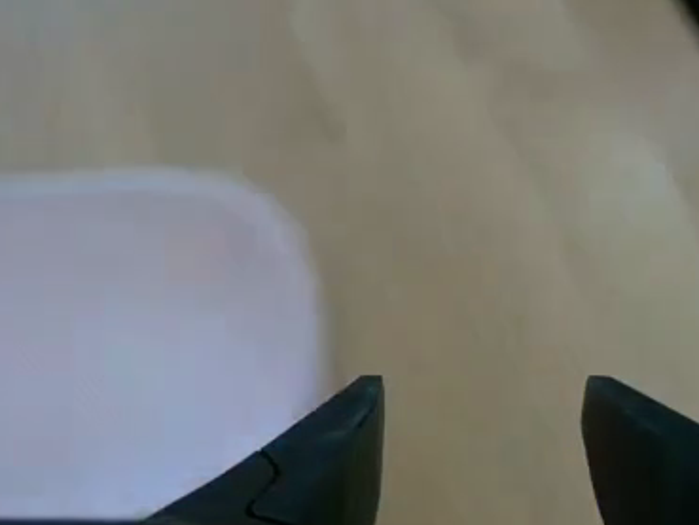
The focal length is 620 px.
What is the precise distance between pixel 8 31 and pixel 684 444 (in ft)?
0.63

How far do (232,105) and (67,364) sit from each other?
83 mm

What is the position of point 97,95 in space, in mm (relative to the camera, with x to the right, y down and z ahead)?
(-68, -45, 178)

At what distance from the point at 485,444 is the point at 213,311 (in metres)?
0.08

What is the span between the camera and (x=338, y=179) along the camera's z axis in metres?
0.18

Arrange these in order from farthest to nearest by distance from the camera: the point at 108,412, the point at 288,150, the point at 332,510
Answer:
the point at 288,150 → the point at 108,412 → the point at 332,510

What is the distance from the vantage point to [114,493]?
145mm

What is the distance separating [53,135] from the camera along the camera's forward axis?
0.17 metres

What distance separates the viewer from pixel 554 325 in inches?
6.91

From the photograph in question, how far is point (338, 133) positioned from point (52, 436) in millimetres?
109

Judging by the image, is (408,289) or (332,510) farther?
(408,289)

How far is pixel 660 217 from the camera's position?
0.19m

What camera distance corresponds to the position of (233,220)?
17.2 cm

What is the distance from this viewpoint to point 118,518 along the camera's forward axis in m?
0.14

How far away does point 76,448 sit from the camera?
0.484ft

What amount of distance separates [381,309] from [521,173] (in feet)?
0.21

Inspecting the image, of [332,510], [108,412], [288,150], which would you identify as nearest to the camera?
[332,510]

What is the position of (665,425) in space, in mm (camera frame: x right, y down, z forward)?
(43, 22, 78)

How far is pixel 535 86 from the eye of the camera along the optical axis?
0.20m

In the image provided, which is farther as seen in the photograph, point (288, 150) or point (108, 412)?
point (288, 150)

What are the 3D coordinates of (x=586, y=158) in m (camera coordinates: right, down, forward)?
(0.078, -0.034, 0.196)

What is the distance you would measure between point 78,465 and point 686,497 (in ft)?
0.43
